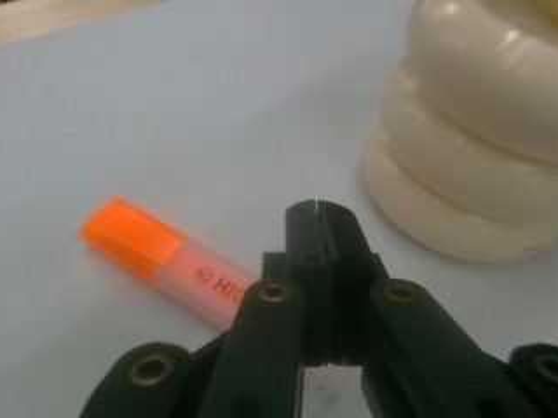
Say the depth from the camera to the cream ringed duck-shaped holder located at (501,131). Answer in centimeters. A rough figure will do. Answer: 12cm.
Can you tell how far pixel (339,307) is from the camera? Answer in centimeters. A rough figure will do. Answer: 8cm.
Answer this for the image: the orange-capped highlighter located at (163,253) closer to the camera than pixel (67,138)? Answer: Yes.
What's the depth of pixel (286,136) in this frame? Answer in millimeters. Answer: 221mm.
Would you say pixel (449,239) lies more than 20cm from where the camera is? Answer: No.
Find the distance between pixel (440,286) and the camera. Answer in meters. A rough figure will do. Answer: 0.17m.
